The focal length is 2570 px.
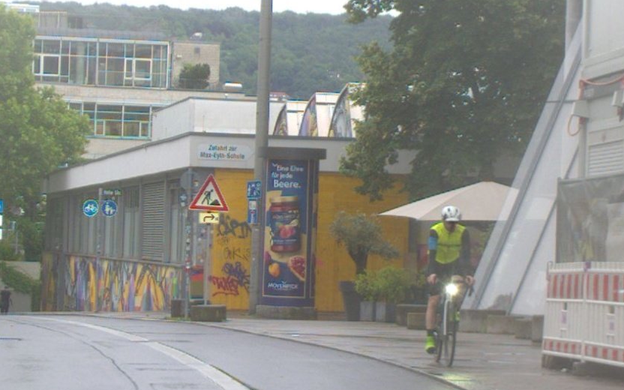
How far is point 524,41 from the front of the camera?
6113 cm

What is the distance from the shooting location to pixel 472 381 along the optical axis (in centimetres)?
2358

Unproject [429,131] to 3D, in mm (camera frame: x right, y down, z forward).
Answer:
(2877, -1547, 63160)

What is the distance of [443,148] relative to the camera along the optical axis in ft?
205

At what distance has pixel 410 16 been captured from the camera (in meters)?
62.6

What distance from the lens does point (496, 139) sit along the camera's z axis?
202 ft

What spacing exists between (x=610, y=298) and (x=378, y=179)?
37.2 meters

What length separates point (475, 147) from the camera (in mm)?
61728

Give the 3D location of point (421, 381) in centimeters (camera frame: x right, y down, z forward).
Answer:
(100, 169, 2354)

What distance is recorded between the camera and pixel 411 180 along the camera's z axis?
67207 mm

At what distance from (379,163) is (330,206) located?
159cm

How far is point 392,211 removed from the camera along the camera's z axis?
56.7 meters

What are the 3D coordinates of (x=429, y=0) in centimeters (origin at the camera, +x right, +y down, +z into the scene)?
(283, -467, 6242)

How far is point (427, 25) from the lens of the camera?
62449 millimetres

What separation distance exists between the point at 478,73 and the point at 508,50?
897 millimetres
